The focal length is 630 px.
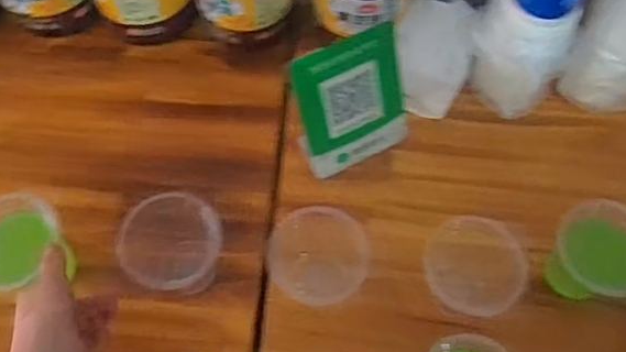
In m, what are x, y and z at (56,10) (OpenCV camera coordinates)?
(-0.284, -0.185, 0.695)

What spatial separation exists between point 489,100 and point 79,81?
0.475 meters

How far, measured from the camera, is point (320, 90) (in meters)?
0.597

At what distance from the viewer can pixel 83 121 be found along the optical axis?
73.6 cm

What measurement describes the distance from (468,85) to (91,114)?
1.441 ft

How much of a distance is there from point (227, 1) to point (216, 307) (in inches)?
12.28

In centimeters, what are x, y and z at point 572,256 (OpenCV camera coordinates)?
(23.0, 7.0, 55.2)

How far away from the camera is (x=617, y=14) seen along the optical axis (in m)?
0.578

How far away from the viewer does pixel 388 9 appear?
64.7 cm

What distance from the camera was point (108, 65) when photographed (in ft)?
2.453

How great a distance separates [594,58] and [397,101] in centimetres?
20.7

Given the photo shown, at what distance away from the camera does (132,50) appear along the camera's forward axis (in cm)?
74.9

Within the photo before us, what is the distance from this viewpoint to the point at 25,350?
0.426 metres

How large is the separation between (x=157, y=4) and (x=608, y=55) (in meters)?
0.470

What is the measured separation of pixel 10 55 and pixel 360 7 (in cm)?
41.3

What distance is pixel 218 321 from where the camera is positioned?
1.998 feet

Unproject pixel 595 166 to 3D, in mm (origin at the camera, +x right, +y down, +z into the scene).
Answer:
(344, -13, 751)

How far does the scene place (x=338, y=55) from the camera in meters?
0.581
